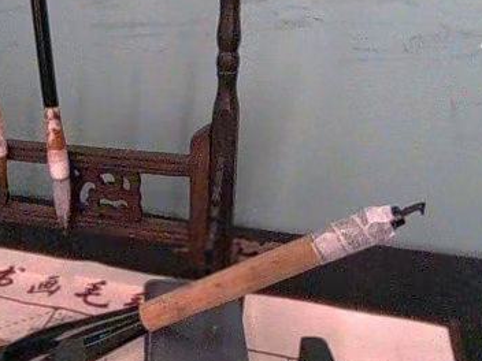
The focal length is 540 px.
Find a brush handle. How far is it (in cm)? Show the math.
Pixel: (367, 229)
Edges: (140, 315), (396, 217)
Size in the image = √((396 − 140)² + (315 − 217)²) = 274 px
Actual size ≈ 11.5 cm
Distance = focal length × actual size / size in the image = 540 × 11.5 / 274 = 22.7 cm
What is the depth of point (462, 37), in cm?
34.5
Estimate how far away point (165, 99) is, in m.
0.43
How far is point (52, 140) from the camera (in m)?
0.31
